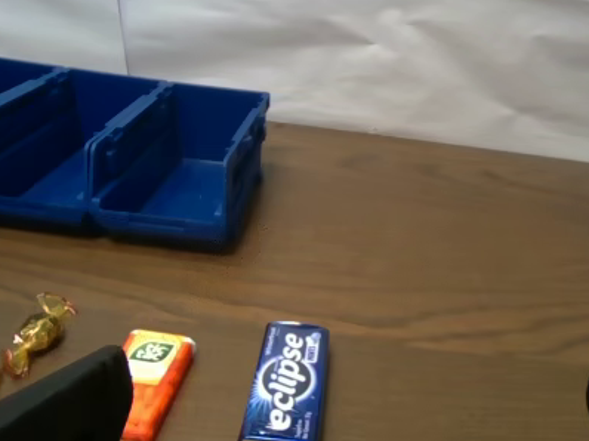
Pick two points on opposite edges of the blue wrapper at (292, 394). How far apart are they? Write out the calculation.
True size ≈ 3.7 cm
Endpoints: (252, 389), (323, 398)
Apparent size = √((323 - 252)² + (398 - 389)²) = 72 px
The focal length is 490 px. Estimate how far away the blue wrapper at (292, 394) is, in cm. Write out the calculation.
Depth = focal length · true size / apparent size = 490 · 3.7 / 72 = 25.2 cm
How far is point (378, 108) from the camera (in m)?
0.592
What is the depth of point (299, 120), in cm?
60.3
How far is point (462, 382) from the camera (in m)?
0.303
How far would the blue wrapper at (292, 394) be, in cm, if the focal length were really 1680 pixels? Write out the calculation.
Depth = focal length · true size / apparent size = 1680 · 3.7 / 72 = 86.3 cm
